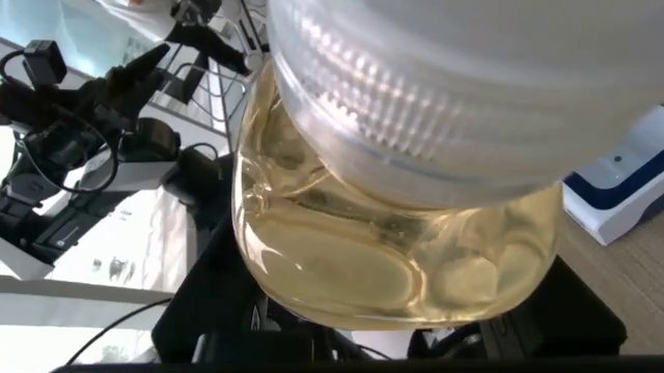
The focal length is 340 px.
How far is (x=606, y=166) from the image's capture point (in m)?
0.25

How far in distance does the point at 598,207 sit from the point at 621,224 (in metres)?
0.02

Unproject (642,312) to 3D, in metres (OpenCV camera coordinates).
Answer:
(0.234, 0.096, 0.252)

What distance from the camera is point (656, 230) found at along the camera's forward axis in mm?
262

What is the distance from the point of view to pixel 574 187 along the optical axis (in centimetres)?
26.7

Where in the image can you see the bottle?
(404, 197)

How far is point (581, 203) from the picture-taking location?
10.18 inches

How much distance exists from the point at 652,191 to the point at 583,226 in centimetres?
4.9

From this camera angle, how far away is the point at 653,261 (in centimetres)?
25.8

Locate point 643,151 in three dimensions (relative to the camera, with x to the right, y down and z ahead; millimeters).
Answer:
(220, -24, 237)

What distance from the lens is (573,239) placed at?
0.30 metres

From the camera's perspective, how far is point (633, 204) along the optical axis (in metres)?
0.23

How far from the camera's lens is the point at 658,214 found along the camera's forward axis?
0.26 metres
